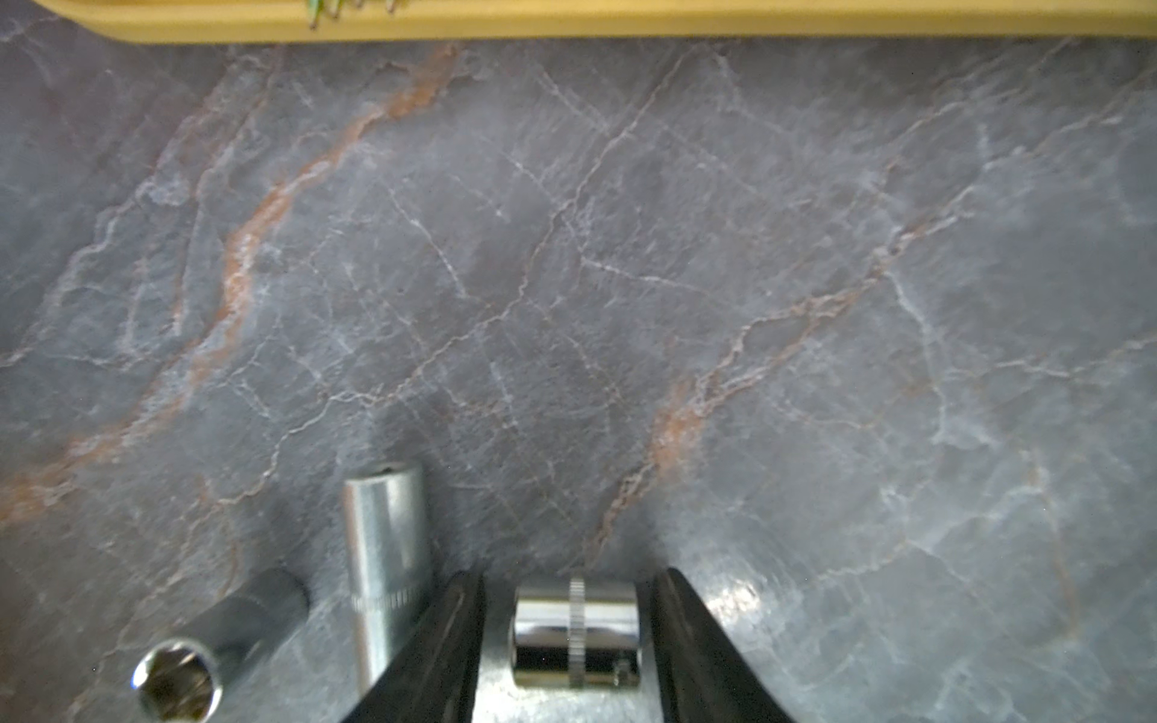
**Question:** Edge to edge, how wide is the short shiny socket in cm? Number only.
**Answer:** 2.7

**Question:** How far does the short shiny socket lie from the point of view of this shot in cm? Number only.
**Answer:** 8.4

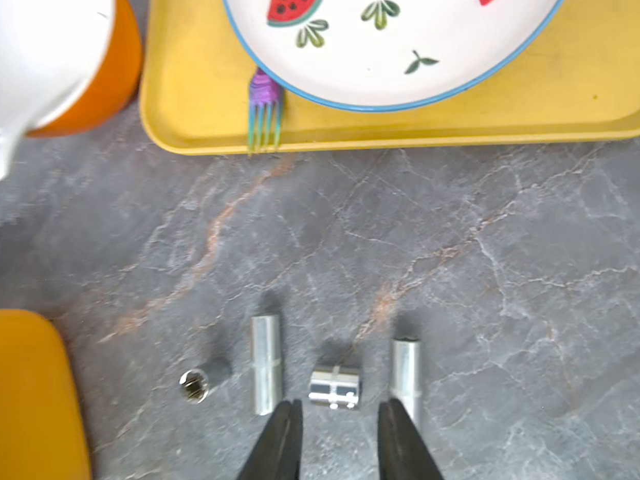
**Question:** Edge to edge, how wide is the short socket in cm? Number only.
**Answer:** 2.6

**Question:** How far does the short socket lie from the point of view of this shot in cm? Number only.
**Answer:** 17.6

